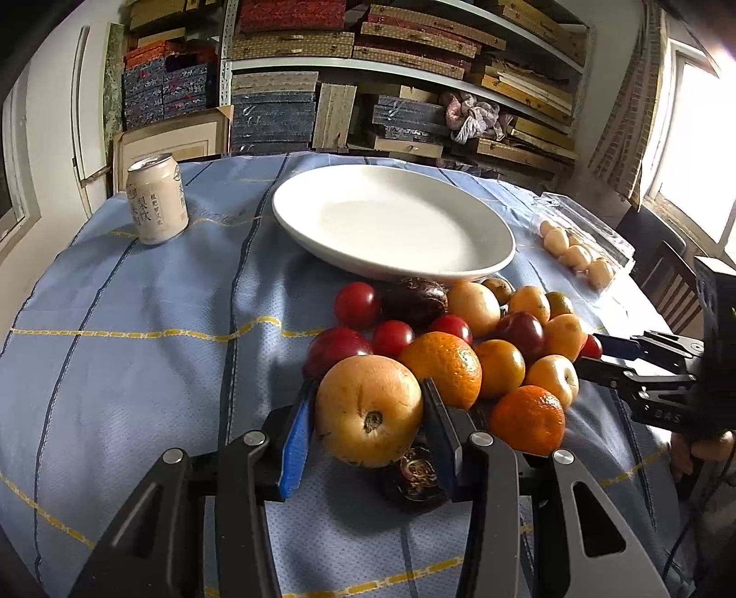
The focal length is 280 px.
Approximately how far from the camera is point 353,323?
0.595 ft

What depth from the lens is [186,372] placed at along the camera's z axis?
14.9 cm

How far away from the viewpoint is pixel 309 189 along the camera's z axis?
307 millimetres

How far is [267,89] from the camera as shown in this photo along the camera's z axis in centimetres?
91.3

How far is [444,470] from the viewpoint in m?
0.07

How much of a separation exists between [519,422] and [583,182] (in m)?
1.77

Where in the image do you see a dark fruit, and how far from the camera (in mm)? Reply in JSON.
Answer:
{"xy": [414, 477], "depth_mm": 109}

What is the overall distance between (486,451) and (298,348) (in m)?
0.14

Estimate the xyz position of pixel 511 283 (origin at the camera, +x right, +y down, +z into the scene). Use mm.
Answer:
(146, -30, 264)

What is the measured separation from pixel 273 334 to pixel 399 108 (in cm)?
134.6

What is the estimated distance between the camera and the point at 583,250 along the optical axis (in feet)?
1.01

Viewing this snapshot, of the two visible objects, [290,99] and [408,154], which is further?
[408,154]

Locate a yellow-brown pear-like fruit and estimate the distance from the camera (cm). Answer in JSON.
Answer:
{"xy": [369, 408], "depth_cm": 9.6}

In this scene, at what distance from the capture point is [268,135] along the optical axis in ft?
3.51

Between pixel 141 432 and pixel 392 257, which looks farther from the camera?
pixel 392 257

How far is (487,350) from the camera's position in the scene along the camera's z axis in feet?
0.52

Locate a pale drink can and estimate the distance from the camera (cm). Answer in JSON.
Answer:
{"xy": [157, 198], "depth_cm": 20.3}

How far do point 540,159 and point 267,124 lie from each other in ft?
4.70

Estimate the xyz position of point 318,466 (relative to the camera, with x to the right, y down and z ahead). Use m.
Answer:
(-0.026, 0.077, 0.126)

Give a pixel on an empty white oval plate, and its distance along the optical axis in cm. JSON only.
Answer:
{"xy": [460, 256], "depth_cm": 27.4}

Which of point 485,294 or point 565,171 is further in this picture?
point 565,171
